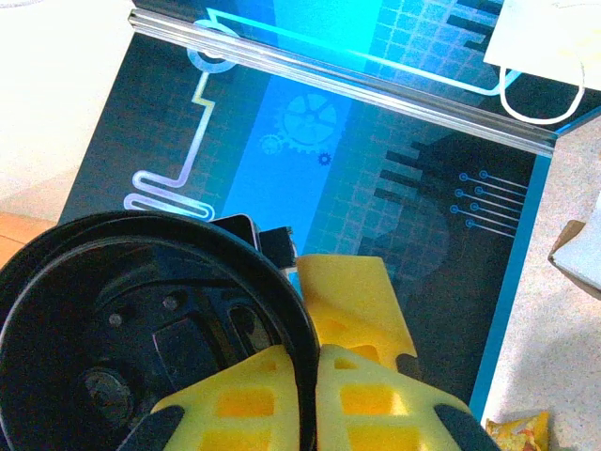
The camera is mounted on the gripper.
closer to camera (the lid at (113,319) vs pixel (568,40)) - the lid at (113,319)
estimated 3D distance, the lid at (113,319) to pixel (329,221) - 69.1 cm
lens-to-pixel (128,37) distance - 84.0 cm
